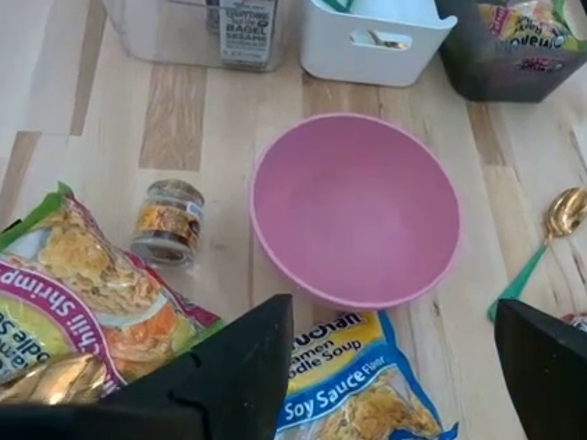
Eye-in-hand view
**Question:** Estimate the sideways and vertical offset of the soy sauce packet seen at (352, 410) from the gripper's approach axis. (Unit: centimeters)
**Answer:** Left 1.2 centimeters, down 13.5 centimeters.

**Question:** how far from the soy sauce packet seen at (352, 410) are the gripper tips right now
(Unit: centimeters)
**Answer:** Approx. 18.3 centimeters.

